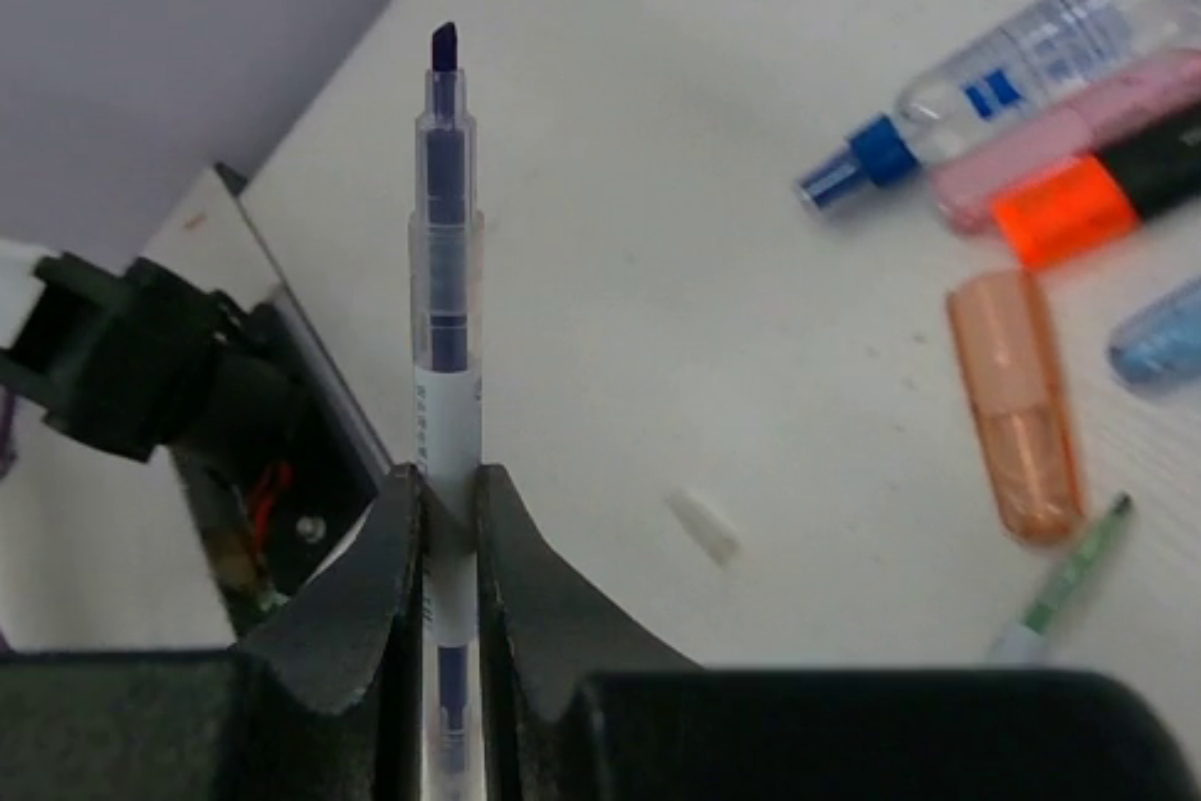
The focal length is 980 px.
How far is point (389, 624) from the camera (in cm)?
8.5
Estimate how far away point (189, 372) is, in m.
0.462
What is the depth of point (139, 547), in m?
0.593
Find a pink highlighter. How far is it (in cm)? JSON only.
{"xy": [1172, 77], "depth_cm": 29.3}
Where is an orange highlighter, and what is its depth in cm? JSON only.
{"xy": [1091, 201], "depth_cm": 28.9}
